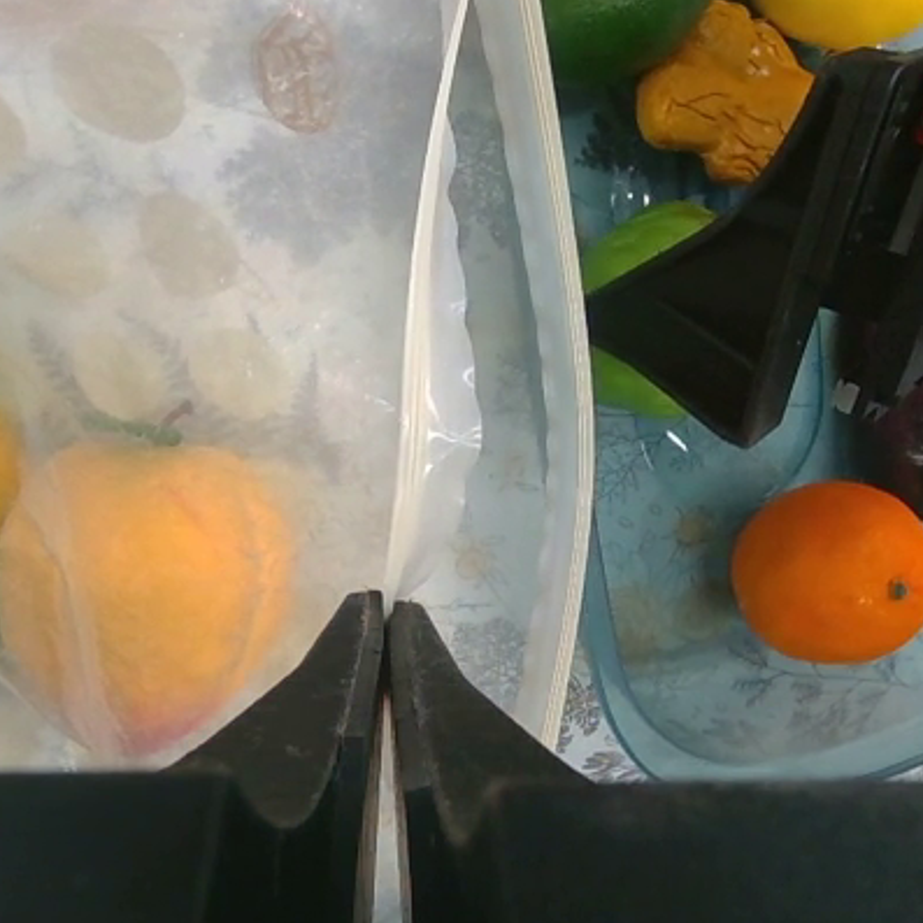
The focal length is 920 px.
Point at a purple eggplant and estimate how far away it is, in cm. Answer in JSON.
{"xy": [919, 445], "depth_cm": 38.1}
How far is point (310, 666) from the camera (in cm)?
11.0
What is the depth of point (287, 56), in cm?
31.3
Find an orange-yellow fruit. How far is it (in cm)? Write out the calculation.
Position in the image: (833, 561)
Opposite edges: (835, 482), (835, 661)
Size in pixels = 661 − 482 = 179 px
True size ≈ 7.0 cm
Distance from the camera = focal length × true size ÷ size in pixels = 920 × 7.0 ÷ 179 = 36.0 cm
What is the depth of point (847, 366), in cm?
26.3
